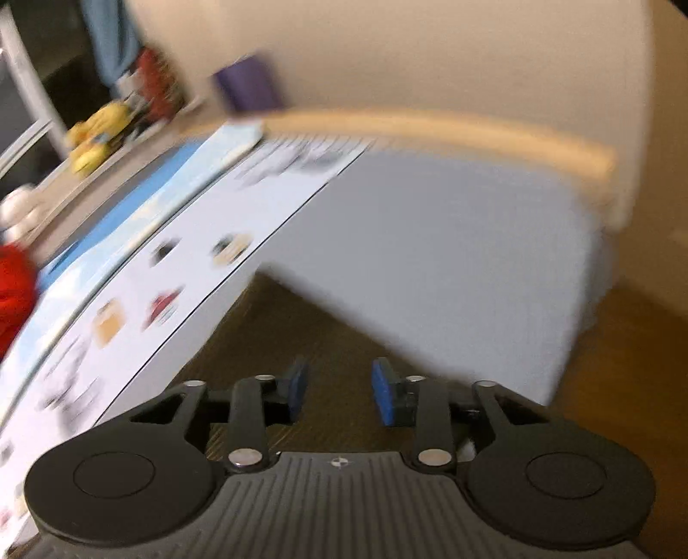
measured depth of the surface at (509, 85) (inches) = 24.0
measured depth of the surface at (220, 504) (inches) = 1.7
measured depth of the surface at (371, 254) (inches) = 13.7
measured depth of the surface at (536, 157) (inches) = 13.8
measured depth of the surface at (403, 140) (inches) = 18.9
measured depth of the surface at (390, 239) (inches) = 13.9
